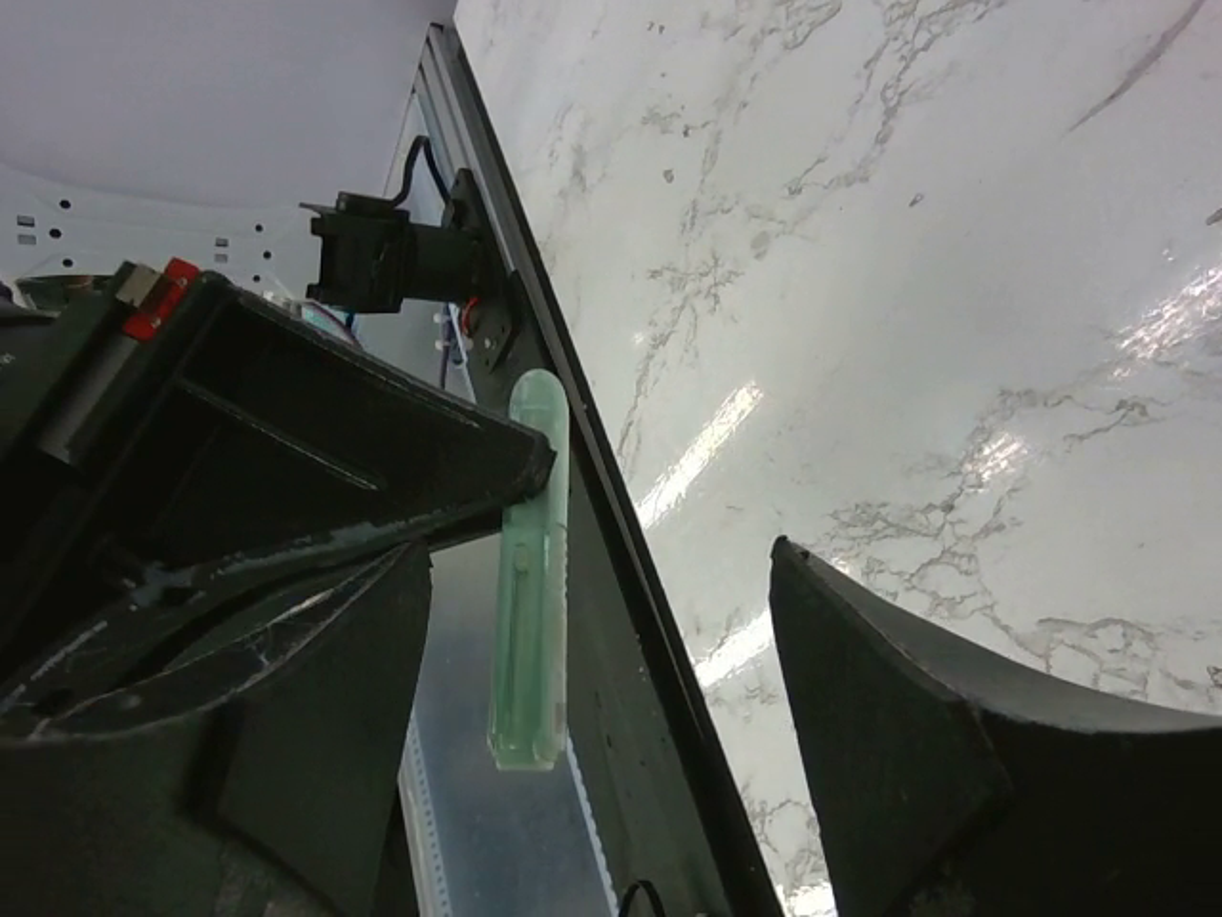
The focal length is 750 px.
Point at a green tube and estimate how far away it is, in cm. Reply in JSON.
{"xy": [527, 725], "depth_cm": 14.0}
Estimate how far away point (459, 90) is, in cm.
69.4
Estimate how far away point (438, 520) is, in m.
0.156
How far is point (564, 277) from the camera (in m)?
0.527
